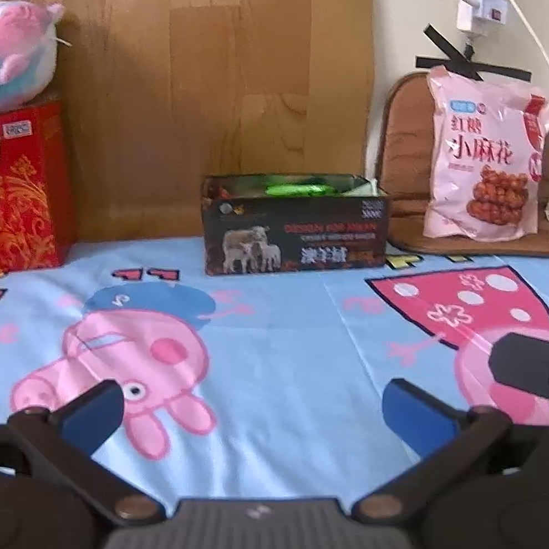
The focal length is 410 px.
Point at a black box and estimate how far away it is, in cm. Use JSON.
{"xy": [253, 230], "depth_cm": 42.0}
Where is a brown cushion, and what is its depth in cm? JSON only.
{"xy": [407, 135], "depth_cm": 53.7}
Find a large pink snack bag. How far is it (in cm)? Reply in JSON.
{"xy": [490, 130], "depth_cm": 45.3}
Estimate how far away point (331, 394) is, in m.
0.282
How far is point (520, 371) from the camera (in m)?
0.108
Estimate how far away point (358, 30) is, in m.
0.456
